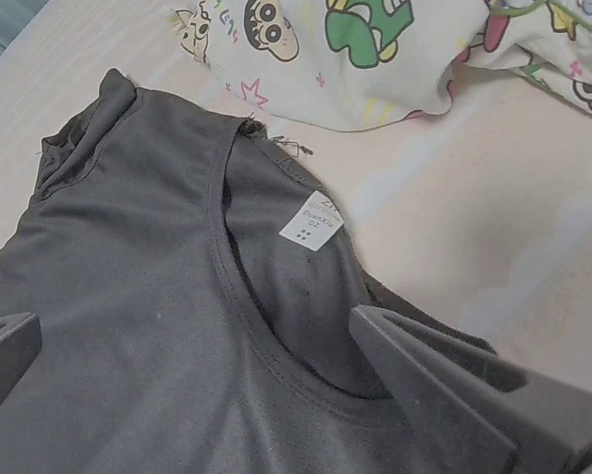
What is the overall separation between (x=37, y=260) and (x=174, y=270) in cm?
16.2

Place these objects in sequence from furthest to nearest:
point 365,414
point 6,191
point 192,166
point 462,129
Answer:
1. point 6,191
2. point 192,166
3. point 462,129
4. point 365,414

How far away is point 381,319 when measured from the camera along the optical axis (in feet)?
0.325

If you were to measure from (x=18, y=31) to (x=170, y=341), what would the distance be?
5.020ft

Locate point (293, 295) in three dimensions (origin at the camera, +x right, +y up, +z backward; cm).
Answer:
(-0.1, -2.8, -17.2)

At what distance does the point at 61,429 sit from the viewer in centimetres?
18.6

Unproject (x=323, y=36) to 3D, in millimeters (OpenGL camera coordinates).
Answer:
(17, 88, -139)

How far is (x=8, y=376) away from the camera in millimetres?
65

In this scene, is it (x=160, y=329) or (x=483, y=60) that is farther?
(x=160, y=329)

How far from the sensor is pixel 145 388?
18.0 centimetres

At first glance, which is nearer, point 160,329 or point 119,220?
point 160,329

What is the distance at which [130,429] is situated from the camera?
0.573 feet

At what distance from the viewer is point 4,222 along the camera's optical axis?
309 millimetres

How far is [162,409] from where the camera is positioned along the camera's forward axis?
0.568ft

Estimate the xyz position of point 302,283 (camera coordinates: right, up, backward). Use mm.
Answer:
(3, -22, -171)

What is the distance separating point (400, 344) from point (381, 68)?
11.1 centimetres

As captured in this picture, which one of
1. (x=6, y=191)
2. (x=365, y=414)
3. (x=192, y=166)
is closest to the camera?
(x=365, y=414)

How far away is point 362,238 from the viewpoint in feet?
0.568

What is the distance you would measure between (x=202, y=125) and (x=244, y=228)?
0.082 metres

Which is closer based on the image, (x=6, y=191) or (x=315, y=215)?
(x=315, y=215)

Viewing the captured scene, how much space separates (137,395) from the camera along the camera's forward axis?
0.592 feet

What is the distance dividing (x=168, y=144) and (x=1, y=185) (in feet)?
1.092

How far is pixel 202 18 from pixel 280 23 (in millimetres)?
77
